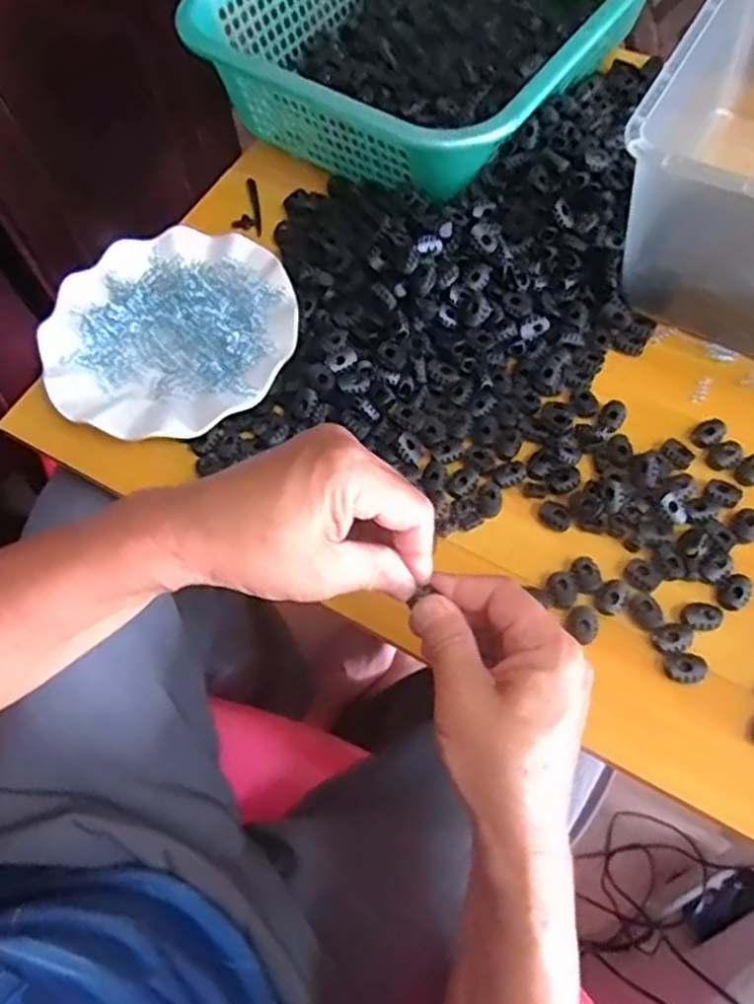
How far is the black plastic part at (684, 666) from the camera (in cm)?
40.1
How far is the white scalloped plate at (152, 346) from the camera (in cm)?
51.8
